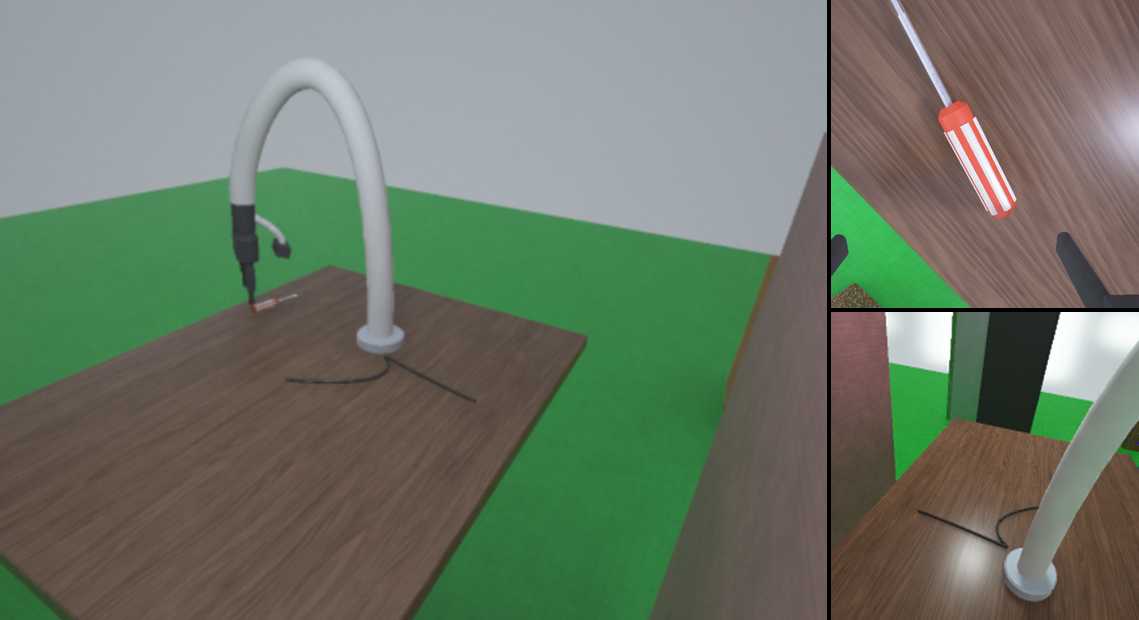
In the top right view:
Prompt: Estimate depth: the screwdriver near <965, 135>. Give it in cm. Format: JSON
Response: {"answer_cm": 10}

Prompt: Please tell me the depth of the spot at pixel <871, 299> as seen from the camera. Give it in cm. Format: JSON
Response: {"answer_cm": 111}

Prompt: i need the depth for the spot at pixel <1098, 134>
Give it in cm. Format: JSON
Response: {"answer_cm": 12}

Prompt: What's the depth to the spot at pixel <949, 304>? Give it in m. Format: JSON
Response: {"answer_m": 1.16}

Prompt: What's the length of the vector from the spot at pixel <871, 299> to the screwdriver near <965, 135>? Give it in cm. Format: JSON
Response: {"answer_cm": 136}

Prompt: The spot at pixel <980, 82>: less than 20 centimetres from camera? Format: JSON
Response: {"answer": true}

